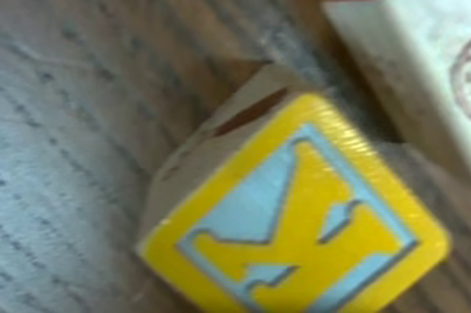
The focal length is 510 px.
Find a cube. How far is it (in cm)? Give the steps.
Pixel: (290, 236)
Opposite edges: (200, 308), (370, 146)
Size in the image = √((370 - 200)² + (308 - 146)²) = 235 px
Actual size ≈ 3.0 cm
Distance = focal length · actual size / size in the image = 510 · 3.0 / 235 = 6.5 cm
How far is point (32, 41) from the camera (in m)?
0.082
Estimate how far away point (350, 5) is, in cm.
6.6
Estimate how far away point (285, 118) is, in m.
0.059
